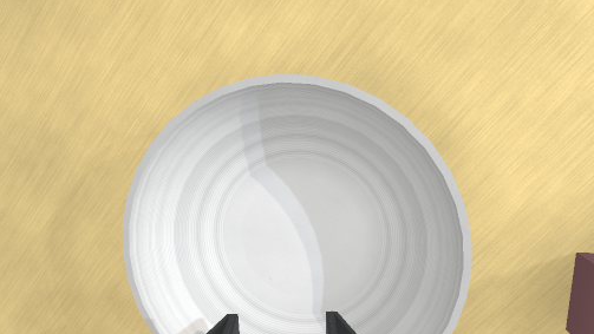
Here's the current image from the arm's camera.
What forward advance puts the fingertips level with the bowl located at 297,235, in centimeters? 5.8 centimeters forward.
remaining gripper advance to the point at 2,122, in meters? 0.092 meters in the pointing direction.
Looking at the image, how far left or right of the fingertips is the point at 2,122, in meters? It's 0.149 meters left.
